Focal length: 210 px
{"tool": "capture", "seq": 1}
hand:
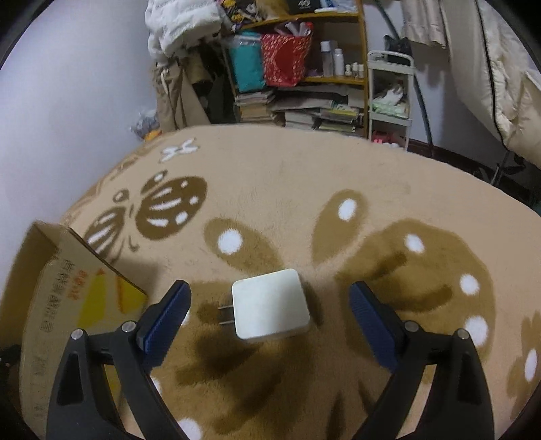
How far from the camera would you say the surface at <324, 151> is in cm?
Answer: 28.5
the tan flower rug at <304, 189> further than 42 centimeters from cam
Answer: no
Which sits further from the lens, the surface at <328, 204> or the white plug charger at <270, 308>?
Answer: surface at <328, 204>
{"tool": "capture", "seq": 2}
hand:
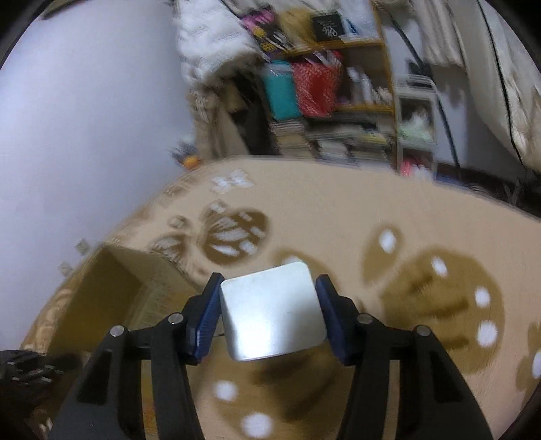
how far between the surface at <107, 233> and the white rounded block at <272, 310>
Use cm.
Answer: 137.9
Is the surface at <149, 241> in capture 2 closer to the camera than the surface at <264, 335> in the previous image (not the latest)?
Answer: no
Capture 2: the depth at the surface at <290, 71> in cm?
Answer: 78.3
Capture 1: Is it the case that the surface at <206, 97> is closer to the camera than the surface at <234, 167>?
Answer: no
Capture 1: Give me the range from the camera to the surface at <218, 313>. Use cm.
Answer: 15.5
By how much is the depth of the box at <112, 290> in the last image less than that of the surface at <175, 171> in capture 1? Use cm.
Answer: 10.3
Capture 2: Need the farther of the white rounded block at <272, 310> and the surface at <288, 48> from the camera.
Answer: surface at <288, 48>
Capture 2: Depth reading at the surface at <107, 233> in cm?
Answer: 102.4
